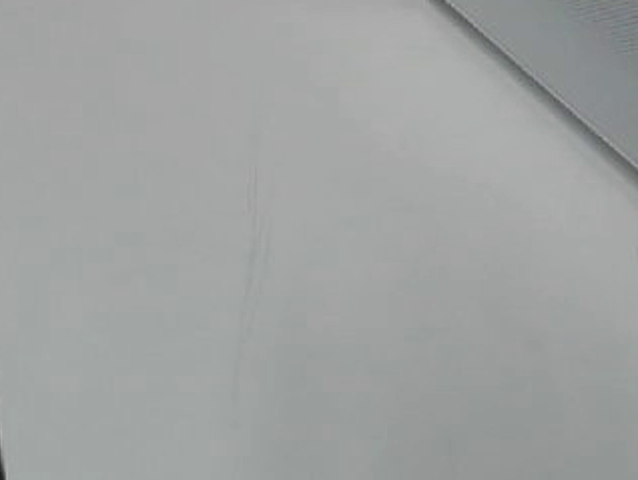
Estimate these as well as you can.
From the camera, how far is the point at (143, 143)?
approximately 483 mm
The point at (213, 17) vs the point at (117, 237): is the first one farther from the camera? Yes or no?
yes
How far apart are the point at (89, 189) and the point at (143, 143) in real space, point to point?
approximately 35 mm
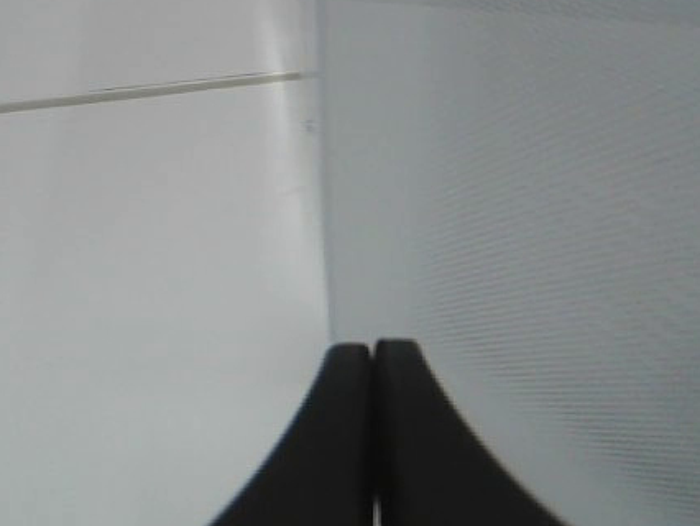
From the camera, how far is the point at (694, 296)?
approximately 188 mm
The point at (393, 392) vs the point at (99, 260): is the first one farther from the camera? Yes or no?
no
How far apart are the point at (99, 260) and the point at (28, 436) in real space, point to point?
approximately 103 mm
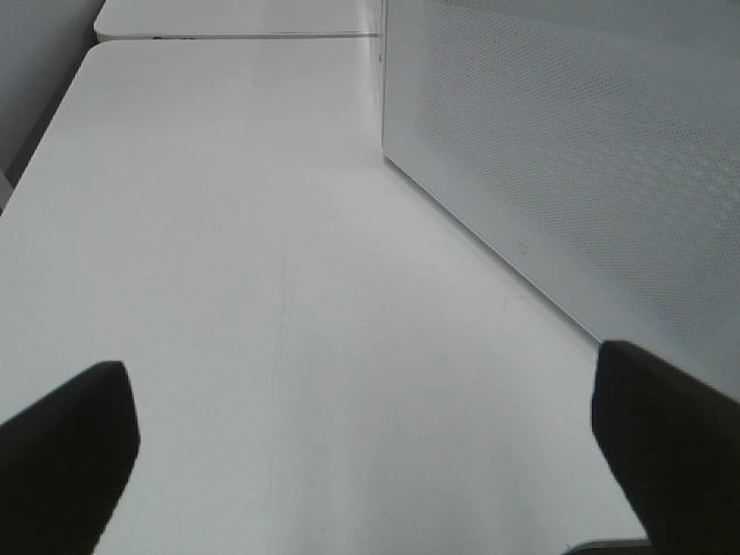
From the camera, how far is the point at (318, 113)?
approximately 593 mm
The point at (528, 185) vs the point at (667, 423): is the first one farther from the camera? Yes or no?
yes
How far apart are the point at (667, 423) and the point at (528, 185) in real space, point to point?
approximately 314 mm
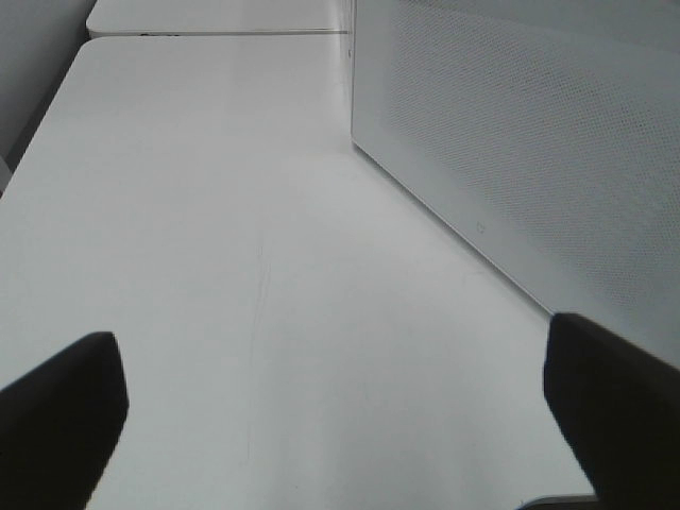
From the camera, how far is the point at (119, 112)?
approximately 588 mm
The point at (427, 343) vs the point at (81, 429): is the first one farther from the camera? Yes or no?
yes
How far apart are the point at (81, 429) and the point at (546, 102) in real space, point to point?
approximately 308 mm
